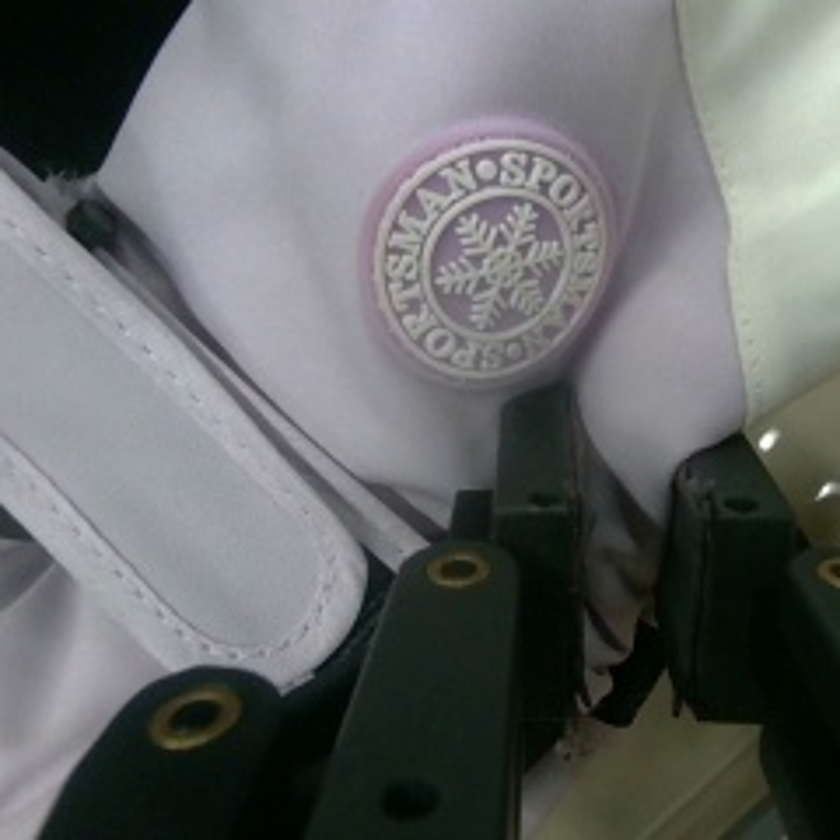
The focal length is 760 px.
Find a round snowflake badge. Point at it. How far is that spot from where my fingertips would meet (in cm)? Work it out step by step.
Where the fingertips would meet: pixel (594, 463), depth ≈ 11.2 cm
Round snowflake badge: pixel (495, 257), depth ≈ 7.8 cm
Forward = object depth − fingertip depth = 7.8 − 11.2 = -3.4 cm
Right of the fingertips ≈ -1.3 cm
Down from the fingertips ≈ -2.3 cm
Straight-line distance = √(forward² + right² + down²) = √((-3.4)² + (-1.3)² + (-2.3)²) = 4.3 cm
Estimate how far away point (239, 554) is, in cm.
7.6
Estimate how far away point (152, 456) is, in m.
0.07
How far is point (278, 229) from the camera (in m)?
0.07
